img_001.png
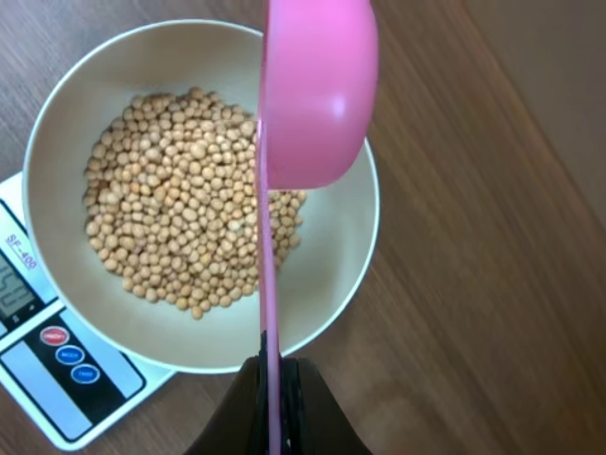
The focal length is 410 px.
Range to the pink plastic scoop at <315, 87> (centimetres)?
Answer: 10.5 centimetres
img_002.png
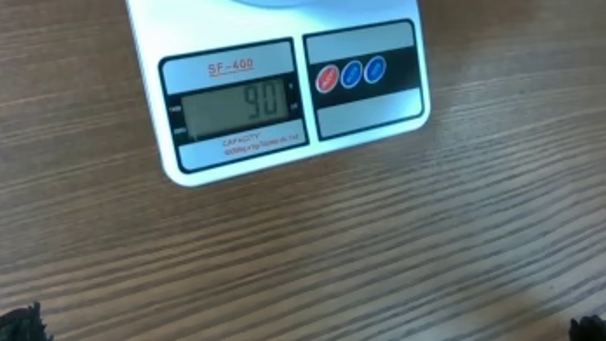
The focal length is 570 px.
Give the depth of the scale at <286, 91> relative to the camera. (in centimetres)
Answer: 28.3 centimetres
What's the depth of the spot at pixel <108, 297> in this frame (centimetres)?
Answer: 27.3 centimetres
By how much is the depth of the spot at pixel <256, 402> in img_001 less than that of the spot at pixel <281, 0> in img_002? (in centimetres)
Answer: 19.7 centimetres
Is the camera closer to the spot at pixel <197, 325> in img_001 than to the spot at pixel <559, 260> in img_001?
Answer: yes
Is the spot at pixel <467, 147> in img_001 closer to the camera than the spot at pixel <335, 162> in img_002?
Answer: no
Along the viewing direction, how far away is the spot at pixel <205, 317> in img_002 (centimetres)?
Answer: 29.0 centimetres
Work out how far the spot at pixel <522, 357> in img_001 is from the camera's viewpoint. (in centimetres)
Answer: 38.3 centimetres
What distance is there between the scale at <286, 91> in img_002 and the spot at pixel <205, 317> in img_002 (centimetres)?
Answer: 12.1 centimetres
